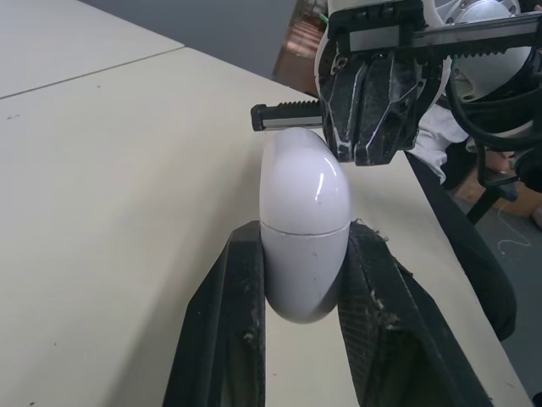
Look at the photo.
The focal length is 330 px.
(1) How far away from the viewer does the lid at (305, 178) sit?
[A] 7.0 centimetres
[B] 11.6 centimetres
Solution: A
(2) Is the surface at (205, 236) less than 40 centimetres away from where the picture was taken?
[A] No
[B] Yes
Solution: B
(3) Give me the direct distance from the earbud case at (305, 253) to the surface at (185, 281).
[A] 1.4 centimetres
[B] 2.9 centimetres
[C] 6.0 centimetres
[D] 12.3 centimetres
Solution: D
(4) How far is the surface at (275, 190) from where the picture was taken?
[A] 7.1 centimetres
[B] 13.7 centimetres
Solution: A
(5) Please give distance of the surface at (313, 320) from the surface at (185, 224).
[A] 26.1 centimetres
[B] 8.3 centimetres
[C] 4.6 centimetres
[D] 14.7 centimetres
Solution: D
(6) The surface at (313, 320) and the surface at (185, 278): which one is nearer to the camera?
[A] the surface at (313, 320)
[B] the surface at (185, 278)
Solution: A
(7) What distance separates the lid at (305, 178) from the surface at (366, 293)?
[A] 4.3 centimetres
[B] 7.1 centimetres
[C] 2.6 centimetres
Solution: C
